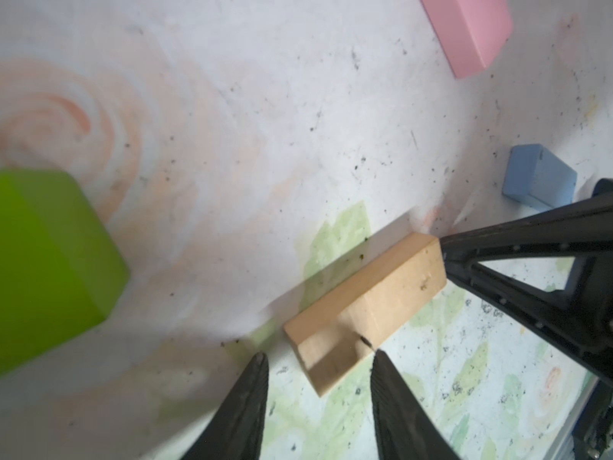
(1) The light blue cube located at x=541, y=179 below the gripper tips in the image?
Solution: no
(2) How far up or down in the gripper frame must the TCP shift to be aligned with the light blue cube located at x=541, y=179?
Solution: up by 4.0 cm
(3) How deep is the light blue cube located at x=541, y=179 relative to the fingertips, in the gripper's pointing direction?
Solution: 8.3 cm
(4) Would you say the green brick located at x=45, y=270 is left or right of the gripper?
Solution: left
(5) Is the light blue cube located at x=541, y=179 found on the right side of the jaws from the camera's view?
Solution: yes
